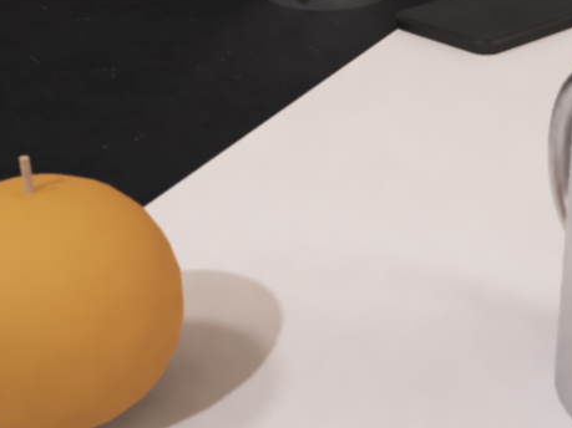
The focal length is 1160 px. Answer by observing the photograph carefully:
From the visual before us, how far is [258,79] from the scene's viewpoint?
594mm

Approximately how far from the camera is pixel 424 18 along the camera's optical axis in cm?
64.6

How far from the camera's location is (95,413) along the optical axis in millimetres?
315

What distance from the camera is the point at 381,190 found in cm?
47.1

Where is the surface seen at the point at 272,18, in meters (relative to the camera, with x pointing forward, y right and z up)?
(0.685, -0.008, 0.115)

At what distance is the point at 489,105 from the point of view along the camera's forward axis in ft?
1.801

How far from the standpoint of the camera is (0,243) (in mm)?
303

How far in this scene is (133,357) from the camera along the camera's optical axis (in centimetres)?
31.1

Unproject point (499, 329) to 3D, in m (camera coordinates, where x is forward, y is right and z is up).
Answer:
(0.375, 0.070, -0.038)

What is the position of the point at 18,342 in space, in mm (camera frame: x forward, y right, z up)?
(297, -67, -33)

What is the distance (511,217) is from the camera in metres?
0.445

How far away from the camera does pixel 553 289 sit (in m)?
0.396
